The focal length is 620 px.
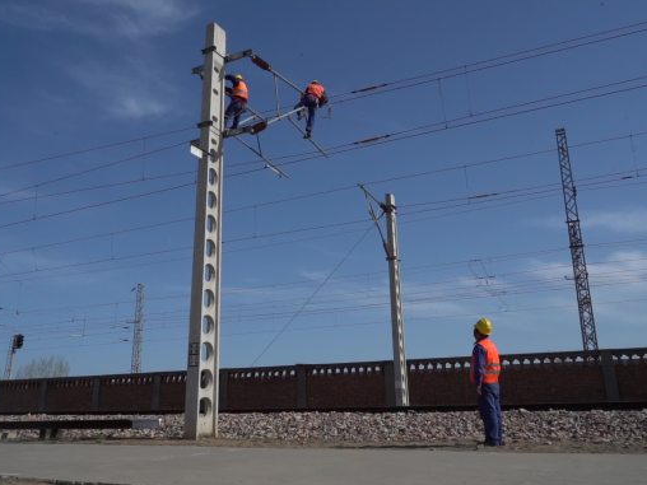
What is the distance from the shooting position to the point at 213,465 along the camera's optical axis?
640cm

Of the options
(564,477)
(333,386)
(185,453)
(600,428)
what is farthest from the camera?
(333,386)

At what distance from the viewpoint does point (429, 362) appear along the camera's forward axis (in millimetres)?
21277

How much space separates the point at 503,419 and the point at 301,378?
12958 millimetres

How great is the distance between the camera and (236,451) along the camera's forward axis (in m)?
8.14

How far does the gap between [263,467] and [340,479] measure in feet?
3.81

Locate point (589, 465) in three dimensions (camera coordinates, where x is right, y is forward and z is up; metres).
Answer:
(2.47, 5.85, -2.08)

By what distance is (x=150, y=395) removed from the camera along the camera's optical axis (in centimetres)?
2598

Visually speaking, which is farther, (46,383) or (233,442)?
(46,383)

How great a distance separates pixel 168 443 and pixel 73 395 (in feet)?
68.5

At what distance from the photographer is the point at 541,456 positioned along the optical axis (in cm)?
669

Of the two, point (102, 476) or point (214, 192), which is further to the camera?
point (214, 192)

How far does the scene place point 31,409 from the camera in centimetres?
2933

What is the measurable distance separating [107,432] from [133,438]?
193 centimetres

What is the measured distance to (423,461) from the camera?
6.41 meters

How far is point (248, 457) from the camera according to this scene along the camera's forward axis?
7.12 meters

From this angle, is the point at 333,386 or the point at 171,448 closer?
the point at 171,448

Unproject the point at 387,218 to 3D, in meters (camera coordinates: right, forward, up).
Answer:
(2.08, 20.17, 0.79)

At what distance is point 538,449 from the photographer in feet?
25.7

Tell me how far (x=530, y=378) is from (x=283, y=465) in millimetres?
15468

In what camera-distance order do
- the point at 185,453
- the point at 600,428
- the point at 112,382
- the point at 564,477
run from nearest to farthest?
the point at 564,477
the point at 185,453
the point at 600,428
the point at 112,382

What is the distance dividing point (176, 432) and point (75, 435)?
6.80 ft

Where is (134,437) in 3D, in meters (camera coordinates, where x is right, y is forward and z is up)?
(-3.52, 11.34, -3.62)
